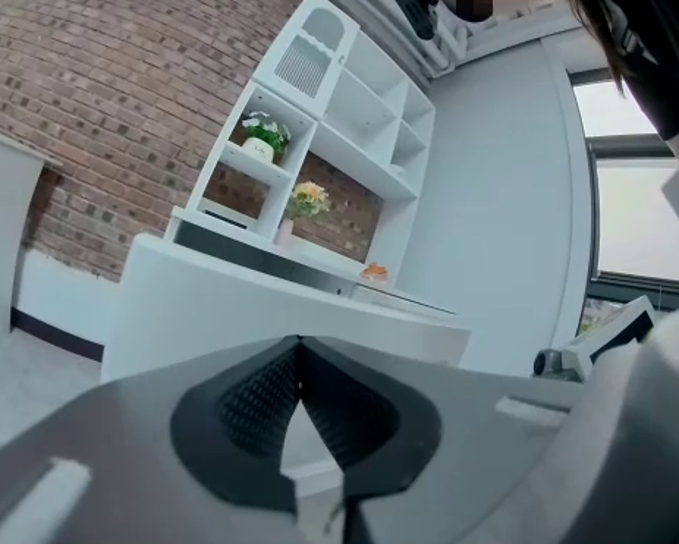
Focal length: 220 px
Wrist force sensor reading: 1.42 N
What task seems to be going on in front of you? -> No clear task can be made out, as the gripper isn't visibly handling any object.
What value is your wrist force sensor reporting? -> My wrist force sensor is reporting 1.42 N.
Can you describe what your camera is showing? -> A tilted view of a room shows a gripper with dark textured fingers in front of a white desk and shelf unit holding flowers, with a brick-patterned wall on the left and a window on the right.
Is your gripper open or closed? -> Closed or nearly closed, tips touching
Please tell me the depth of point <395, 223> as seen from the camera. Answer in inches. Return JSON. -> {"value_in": 48.8}
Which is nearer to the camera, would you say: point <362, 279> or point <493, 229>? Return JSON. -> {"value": "point <362, 279>"}
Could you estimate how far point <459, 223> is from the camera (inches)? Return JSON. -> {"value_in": 51.7}
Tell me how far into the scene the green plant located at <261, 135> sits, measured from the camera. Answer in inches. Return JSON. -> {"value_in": 25.5}
